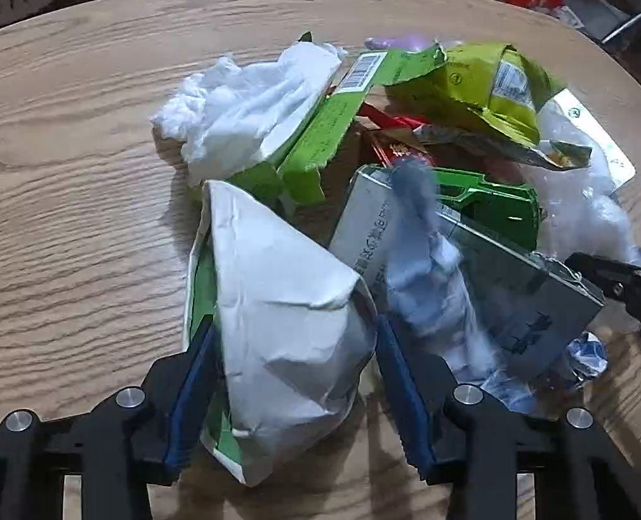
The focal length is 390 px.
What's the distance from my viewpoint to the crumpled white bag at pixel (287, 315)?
3.8 inches.
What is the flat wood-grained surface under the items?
Table
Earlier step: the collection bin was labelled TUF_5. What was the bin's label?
TUF_5
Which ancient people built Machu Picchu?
The Inca built Machu Picchu in the 15th century.
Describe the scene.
A black gripper with blue pads is around a crumpled white and green piece of packaging on a wood-grained table. Behind it is a pile of mixed litter, including a white crumpled tissue-like item, a grey box, a yellow-green wrapper and clear plastic. Part of another black device shows at the right edge.
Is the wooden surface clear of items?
No, it has a pile of crumpled packaging and other items on it.
